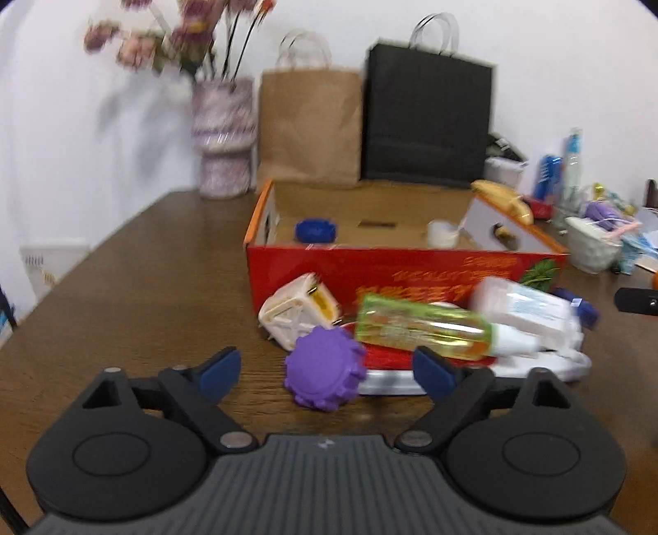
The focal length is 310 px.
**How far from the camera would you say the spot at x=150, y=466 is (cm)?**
4.4 cm

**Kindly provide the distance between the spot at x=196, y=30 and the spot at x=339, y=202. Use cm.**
37.2 cm

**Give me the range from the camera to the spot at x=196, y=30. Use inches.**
13.1 in

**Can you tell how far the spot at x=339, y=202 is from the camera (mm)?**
445 mm

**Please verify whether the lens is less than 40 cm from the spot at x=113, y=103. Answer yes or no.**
no

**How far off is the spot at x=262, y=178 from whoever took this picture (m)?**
0.600 m

